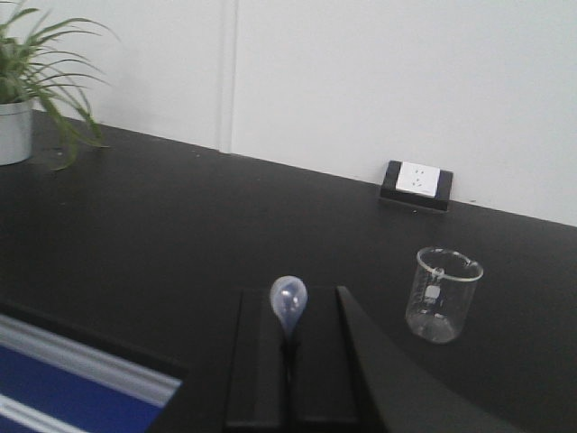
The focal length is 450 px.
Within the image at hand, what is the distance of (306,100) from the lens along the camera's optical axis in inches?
42.88

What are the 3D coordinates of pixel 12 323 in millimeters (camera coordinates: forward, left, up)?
(540, 336, -147)

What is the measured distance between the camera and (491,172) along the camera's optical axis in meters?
1.02

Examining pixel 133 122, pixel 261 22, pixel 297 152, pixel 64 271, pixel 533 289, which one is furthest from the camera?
pixel 133 122

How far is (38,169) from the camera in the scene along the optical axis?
2.994 ft

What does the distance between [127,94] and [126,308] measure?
34.01 inches

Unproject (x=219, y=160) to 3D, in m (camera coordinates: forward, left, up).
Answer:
(1.114, 0.175, 0.107)

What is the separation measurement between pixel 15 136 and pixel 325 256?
0.69 meters

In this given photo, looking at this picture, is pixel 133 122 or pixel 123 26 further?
pixel 133 122

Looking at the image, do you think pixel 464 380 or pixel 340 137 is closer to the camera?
pixel 464 380

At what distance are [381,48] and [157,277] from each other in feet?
2.33

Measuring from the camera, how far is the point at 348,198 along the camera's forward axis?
0.98m

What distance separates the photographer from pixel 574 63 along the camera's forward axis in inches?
35.23

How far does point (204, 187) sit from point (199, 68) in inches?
14.94

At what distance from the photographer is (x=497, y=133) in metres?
0.98

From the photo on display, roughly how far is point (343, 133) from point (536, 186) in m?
0.45

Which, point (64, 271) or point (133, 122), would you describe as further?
point (133, 122)

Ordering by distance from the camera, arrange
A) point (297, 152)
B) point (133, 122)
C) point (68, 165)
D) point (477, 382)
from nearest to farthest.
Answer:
point (477, 382) < point (68, 165) < point (297, 152) < point (133, 122)

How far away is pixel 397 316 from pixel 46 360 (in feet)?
1.49

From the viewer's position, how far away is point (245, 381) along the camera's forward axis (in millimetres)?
81

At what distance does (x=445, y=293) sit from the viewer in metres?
0.52

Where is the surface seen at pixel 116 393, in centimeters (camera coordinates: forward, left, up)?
(54.5, 21.1, -23.4)

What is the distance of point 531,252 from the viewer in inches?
33.15
